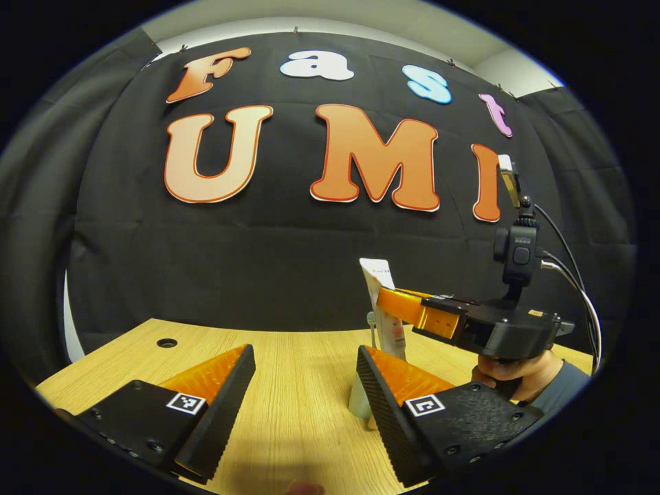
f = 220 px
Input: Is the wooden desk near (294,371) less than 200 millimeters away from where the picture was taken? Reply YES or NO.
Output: NO
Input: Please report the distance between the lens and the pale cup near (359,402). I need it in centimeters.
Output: 25.1 centimeters
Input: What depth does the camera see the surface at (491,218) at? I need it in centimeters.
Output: 62.3 centimeters
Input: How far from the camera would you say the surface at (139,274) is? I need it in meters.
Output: 0.468 meters
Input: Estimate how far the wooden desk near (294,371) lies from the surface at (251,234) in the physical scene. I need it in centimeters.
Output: 37.6 centimeters
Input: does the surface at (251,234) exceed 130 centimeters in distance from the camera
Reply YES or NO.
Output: NO
